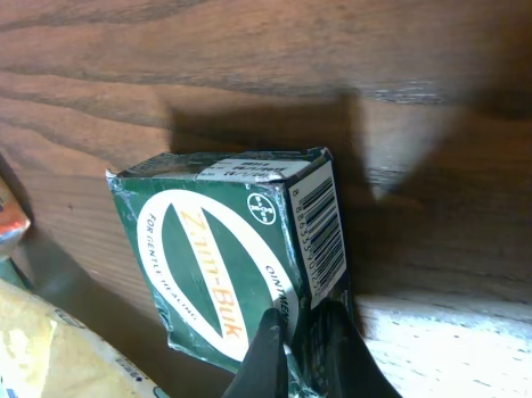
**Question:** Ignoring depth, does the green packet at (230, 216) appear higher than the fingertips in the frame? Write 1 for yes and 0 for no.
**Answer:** 1.

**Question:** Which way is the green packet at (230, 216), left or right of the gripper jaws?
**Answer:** Left.

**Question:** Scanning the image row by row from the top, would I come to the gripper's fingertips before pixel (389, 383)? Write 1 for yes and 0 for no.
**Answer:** 1.

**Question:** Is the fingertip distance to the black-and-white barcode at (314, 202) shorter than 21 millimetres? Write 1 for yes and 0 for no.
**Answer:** 0

